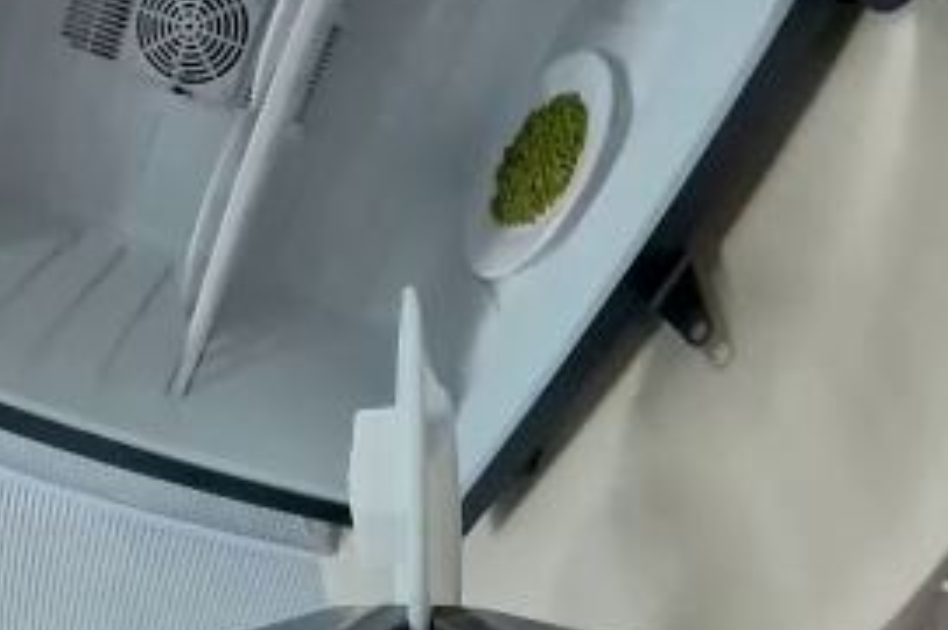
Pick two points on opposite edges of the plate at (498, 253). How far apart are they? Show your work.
Real size ≈ 15.3 cm
Opposite edges: (485, 278), (598, 53)
Size in pixels = √((598 − 485)² + (278 − 53)²) = 252 px
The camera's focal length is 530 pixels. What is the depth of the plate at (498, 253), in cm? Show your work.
Distance from the camera = focal length × real size / size in pixels = 530 × 15.3 / 252 = 32.2 cm
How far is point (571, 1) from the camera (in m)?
0.34
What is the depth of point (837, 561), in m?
0.15
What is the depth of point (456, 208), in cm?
42.5
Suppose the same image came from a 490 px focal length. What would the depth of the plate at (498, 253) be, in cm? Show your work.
Distance from the camera = focal length × real size / size in pixels = 490 × 15.3 / 252 = 29.8 cm
